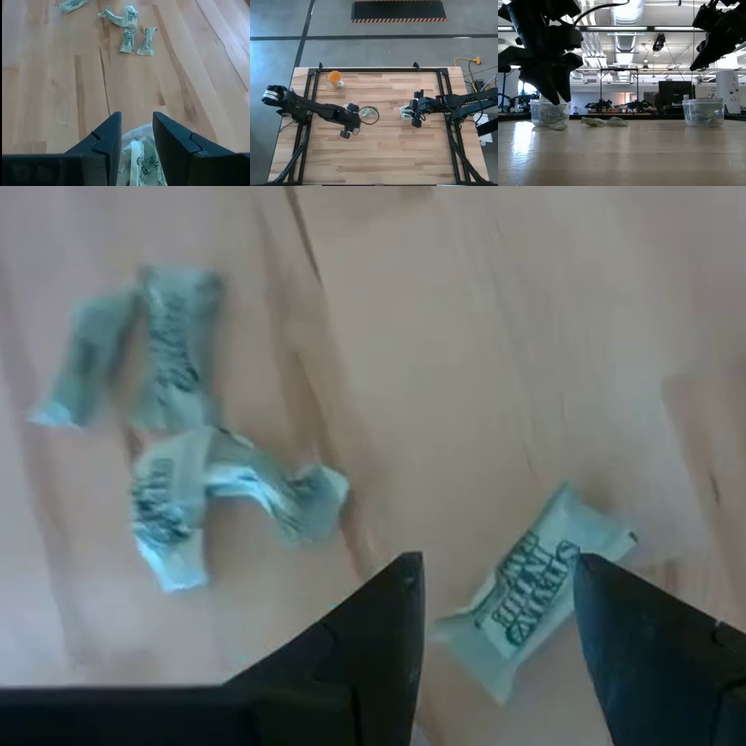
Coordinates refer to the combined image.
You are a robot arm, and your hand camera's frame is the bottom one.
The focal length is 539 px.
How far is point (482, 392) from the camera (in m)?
0.163
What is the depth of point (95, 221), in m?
0.195
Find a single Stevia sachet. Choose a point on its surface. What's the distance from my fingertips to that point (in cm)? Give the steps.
Where the fingertips would meet: pixel (502, 575), depth ≈ 11.0 cm
Single Stevia sachet: pixel (531, 593), depth ≈ 15.2 cm
Ahead = object depth − fingertip depth = 15.2 − 11.0 = 4.2 cm
Right of the fingertips ≈ 1.2 cm
Down from the fingertips ≈ 1.2 cm
Distance = √(ahead² + right² + down²) = √(4.2² + 1.2² + 1.2²) = 4.5 cm
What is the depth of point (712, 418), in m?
0.149
